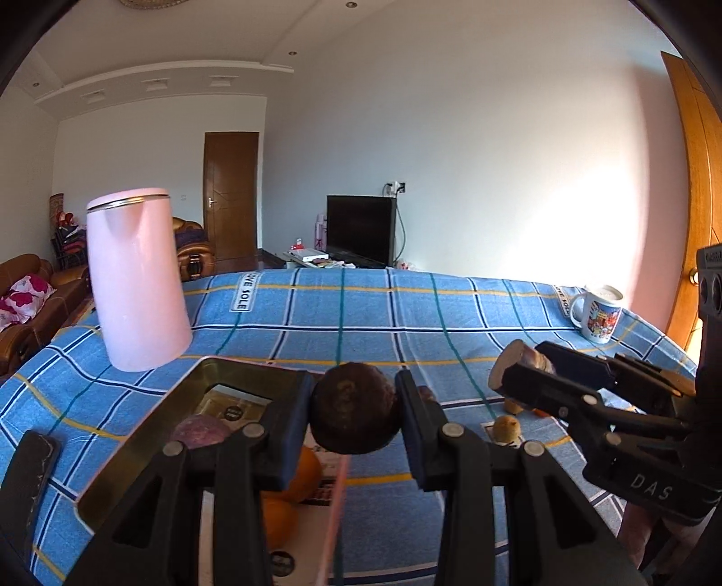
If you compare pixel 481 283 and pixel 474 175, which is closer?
pixel 481 283

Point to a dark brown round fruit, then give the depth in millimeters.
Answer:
(355, 408), 102 millimeters

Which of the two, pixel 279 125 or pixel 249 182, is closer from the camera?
pixel 279 125

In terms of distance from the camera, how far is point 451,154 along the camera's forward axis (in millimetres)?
1306

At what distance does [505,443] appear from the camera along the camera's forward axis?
7.76 inches

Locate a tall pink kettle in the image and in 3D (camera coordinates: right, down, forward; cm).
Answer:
[136,280], at (-24.5, -3.2, 23.9)

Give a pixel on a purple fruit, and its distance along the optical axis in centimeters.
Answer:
(201,431), 15.0 centimeters

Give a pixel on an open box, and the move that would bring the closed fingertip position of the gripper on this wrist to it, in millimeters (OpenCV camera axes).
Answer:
[149, 415], offset (-151, 45, 21)

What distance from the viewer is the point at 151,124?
8.053ft

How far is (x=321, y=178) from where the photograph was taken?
246.8 cm

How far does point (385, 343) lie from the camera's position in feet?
1.20

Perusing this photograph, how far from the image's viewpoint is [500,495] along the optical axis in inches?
5.60

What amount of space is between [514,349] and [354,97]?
8.079 feet

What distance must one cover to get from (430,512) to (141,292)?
1.148 feet

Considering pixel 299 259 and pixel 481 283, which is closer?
pixel 481 283

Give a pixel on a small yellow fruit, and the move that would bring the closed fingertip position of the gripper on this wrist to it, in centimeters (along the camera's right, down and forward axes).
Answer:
(506, 428), offset (13.3, 7.0, 6.5)

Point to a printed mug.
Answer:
[600, 313]

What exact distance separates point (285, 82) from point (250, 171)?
5.093 ft

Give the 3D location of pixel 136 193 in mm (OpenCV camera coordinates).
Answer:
(-236, -126, 211)

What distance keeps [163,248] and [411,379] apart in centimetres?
31.1

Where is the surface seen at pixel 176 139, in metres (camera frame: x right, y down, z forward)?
(-2.552, -2.444, 2.802)

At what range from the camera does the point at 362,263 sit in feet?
6.17

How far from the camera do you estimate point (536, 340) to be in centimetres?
37.9
